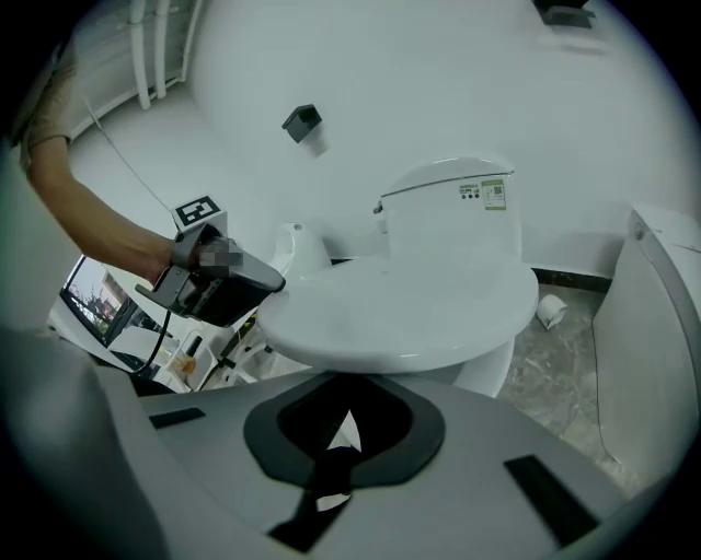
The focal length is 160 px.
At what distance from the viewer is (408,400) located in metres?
0.062

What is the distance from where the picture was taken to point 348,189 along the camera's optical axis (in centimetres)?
86.8

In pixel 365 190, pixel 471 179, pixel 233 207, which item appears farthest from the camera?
pixel 233 207

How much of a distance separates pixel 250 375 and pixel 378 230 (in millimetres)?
1280

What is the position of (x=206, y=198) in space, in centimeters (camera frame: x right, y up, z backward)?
(-20.2, 11.7, -17.0)

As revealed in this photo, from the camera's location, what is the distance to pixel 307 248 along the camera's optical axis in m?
1.008

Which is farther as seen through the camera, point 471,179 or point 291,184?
point 291,184

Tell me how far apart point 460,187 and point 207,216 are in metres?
0.491

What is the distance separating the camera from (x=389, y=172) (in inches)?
26.36

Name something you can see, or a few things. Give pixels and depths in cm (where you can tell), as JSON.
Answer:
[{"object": "tank", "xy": [449, 213], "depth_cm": 37.9}, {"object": "paper roll", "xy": [552, 311]}, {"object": "lid", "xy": [405, 306]}]

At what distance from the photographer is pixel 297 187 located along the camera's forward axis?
1.067 meters

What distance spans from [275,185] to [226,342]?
1.211 meters

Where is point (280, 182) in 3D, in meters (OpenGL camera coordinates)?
(-0.552, 0.784, -1.108)

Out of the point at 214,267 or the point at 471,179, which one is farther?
the point at 471,179

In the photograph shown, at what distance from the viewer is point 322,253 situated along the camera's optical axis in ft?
3.653

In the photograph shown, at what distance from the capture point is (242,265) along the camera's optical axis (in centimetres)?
17.0

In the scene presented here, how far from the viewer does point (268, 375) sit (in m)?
0.970

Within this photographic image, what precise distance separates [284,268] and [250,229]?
852mm
